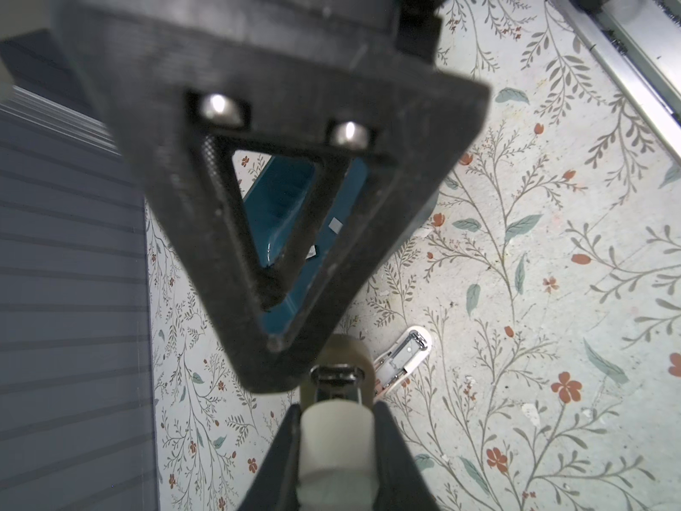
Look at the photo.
Could you estimate how far point (243, 404) is from the camera? Use cm. Answer: 38.3 centimeters
Nearer to camera: point (161, 277), or point (451, 317)? Answer: point (451, 317)
the depth at point (331, 299)? Use cm. Answer: 7.0 centimeters
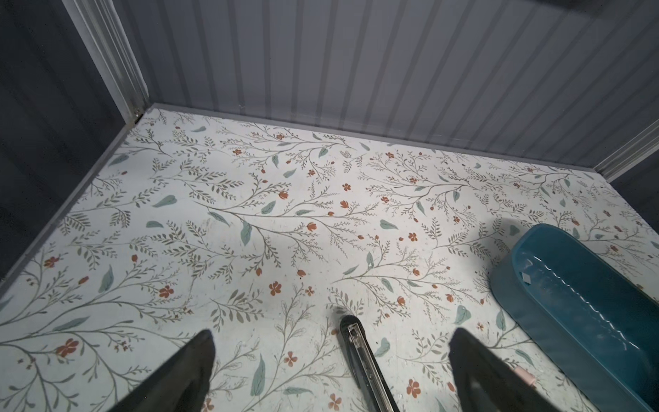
Could you estimate how far point (453, 30) is from the camera? Use cm. Answer: 42.9 centimeters
Nearer to camera: point (435, 123), or point (141, 147)? Answer: point (141, 147)
the depth at point (176, 101)? Use cm. Answer: 52.4 centimeters
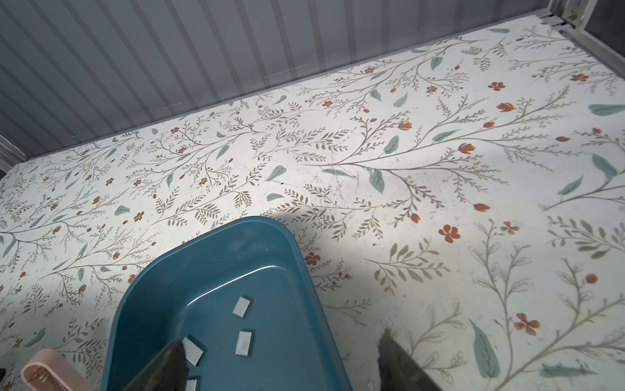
Could you estimate how far point (450, 54) is from the camera? Use cm. Answer: 42.4 centimeters
Nearer to camera: point (103, 167), or point (485, 376)? Answer: point (485, 376)
the depth at point (592, 272)? Use cm. Answer: 21.8 centimeters
